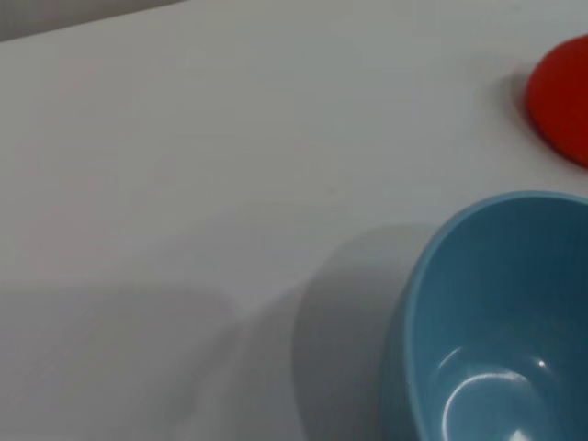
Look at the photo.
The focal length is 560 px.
depth at the point at column 265, row 415: 0.209 m
depth at the point at column 243, row 390: 0.211 m
depth at the point at column 539, row 28: 0.405 m
depth at the point at column 411, row 260: 0.265 m
depth at the point at column 116, row 192: 0.242 m
depth at the point at column 498, row 65: 0.367 m
the point at column 422, row 14 distance from lens: 0.375 m
the point at column 265, row 415 to the point at column 422, row 14 dist: 0.286 m
